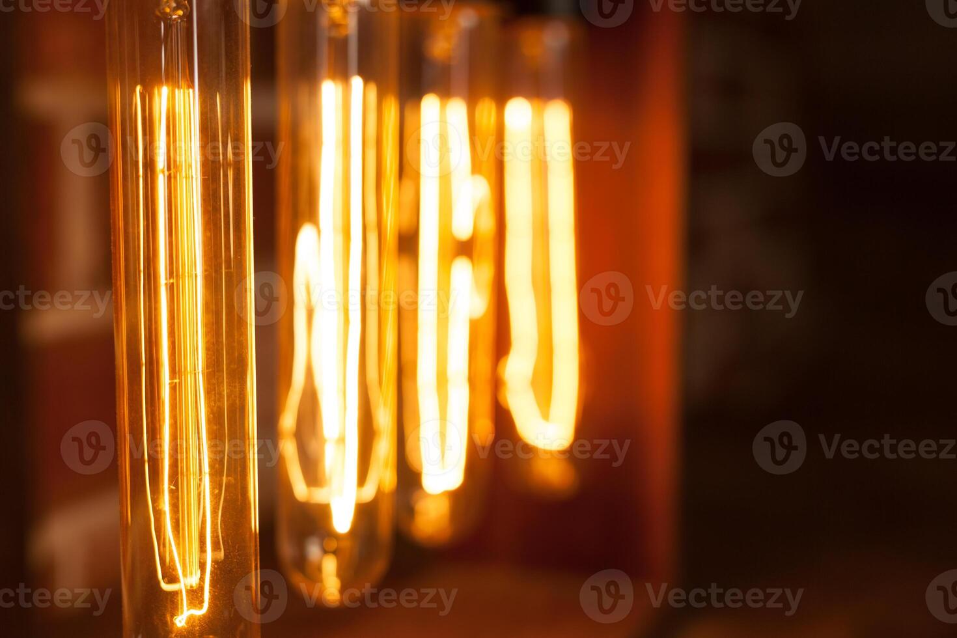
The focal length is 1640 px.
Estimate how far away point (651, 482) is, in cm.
54.2
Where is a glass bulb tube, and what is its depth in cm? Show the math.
Pixel: (540, 252)
Edges: (532, 18), (551, 493)
Apparent size = √((551 − 532)² + (493 − 18)²) = 475 px
Real size ≈ 15.2 cm
Depth = focal length × real size ÷ apparent size = 1640 × 15.2 ÷ 475 = 52.5 cm
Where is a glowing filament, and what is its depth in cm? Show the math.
Pixel: (176, 342)
Edges: (165, 86), (183, 622)
Apparent size = √((183 − 165)² + (622 − 86)²) = 536 px
Real size ≈ 10.8 cm
Depth = focal length × real size ÷ apparent size = 1640 × 10.8 ÷ 536 = 33.0 cm
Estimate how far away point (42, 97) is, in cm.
39.1
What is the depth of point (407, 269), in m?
0.459
